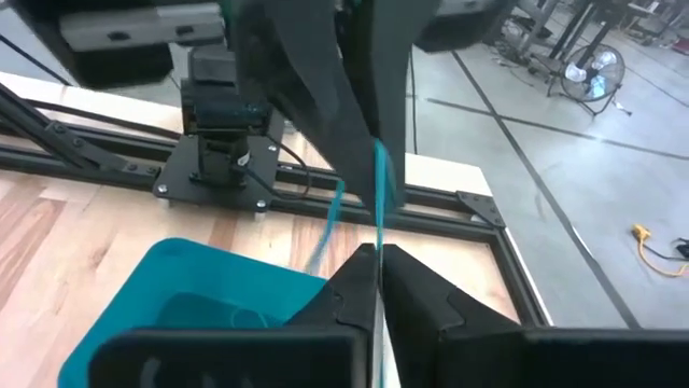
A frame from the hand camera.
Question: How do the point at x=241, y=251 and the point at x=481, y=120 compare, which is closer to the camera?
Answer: point at x=241, y=251

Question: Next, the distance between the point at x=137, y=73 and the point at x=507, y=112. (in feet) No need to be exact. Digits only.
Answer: 11

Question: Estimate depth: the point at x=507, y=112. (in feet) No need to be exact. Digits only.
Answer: 10

